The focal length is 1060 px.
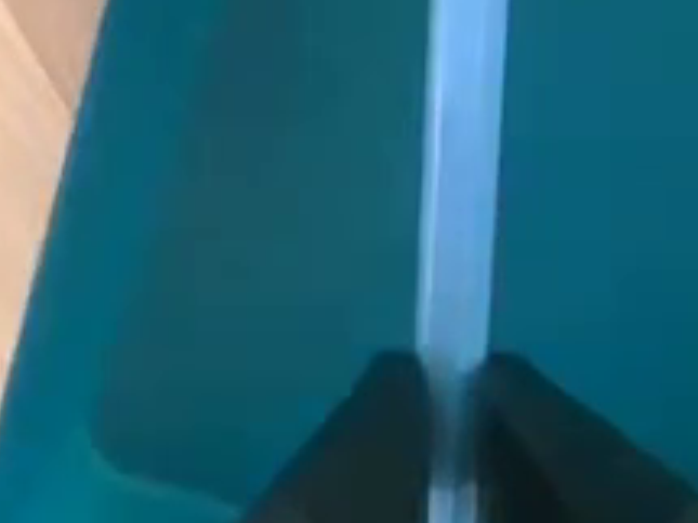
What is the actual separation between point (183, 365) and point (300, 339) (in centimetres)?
2.8

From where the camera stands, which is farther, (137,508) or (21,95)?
(137,508)

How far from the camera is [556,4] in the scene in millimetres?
209

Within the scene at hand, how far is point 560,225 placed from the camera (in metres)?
0.229

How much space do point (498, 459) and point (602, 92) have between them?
140 millimetres

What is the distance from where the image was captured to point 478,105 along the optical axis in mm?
95

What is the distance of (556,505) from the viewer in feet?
0.247

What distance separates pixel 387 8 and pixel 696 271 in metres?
0.090

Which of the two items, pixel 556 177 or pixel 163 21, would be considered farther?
pixel 556 177

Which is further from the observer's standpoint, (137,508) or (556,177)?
(137,508)

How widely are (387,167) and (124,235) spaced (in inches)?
2.32

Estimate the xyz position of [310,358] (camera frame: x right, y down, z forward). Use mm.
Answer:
(-9, 23, 245)

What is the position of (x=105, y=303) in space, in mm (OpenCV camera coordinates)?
(-55, 9, 235)

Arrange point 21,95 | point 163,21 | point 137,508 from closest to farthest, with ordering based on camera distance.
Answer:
point 163,21
point 21,95
point 137,508

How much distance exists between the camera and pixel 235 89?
219mm

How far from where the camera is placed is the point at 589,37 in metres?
0.211

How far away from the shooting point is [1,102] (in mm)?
220

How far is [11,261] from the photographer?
235mm

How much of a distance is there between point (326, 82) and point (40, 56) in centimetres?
6.0

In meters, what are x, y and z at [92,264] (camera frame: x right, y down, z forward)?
(-0.050, 0.001, 0.204)

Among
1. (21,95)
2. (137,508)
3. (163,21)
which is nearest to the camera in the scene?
(163,21)

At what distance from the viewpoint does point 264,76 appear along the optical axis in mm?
218

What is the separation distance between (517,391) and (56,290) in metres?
0.101
